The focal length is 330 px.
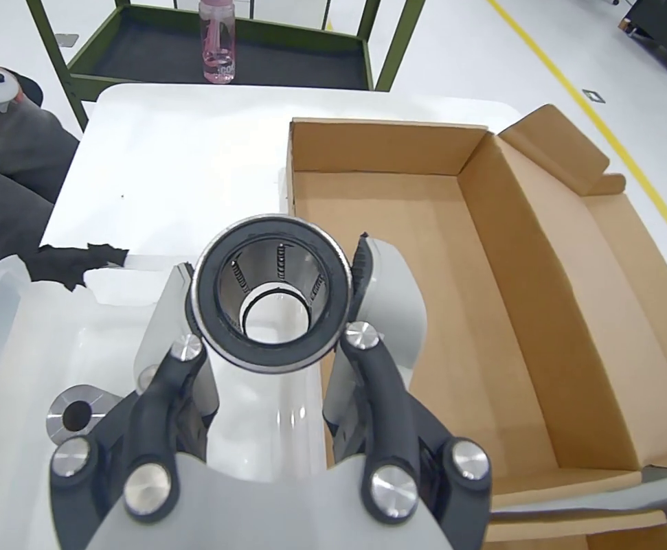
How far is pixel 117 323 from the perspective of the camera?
25.5 centimetres

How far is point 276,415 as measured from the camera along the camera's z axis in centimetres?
25.4

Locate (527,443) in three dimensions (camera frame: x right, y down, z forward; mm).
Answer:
(154, 135, 280)

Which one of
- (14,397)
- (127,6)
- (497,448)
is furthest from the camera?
(127,6)

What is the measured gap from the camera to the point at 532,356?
0.304m

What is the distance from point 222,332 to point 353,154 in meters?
0.308

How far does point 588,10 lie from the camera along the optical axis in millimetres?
2942

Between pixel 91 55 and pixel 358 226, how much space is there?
0.795m

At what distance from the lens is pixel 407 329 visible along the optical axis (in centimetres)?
10.1

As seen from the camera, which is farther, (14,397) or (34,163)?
(34,163)

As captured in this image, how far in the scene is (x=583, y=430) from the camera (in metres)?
0.258

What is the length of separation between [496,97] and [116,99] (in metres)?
1.941

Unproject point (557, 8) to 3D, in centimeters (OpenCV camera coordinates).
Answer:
(190.0, -223.7, 277.0)

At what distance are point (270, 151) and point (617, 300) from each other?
393 mm

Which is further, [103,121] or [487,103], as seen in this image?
[487,103]

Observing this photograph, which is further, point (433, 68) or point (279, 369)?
point (433, 68)

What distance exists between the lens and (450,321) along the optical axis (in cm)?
31.7

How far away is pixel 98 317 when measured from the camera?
0.808 feet

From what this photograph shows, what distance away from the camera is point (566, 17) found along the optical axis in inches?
106.09

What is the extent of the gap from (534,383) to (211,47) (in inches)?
32.64

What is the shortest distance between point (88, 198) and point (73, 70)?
1.782 feet

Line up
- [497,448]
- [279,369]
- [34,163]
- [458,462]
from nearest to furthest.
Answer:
[458,462], [279,369], [497,448], [34,163]

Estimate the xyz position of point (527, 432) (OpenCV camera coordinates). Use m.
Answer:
(0.155, 0.128, 0.283)
